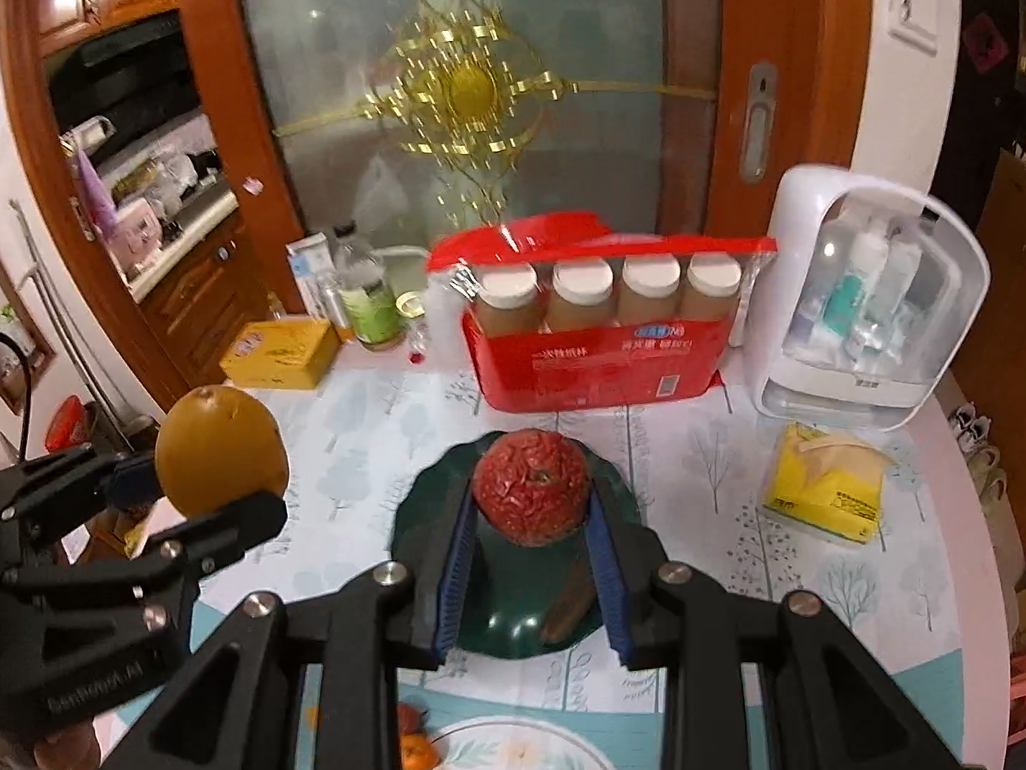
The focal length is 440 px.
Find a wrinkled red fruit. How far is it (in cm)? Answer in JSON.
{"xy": [529, 482], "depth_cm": 10.3}
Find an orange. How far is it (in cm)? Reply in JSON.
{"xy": [218, 452], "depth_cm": 11.7}
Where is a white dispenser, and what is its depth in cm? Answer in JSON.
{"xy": [865, 377], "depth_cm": 37.0}
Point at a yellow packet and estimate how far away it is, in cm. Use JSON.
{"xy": [829, 478], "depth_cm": 34.9}
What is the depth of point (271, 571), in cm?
38.7
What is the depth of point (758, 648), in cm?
5.6
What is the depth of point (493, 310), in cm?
38.8
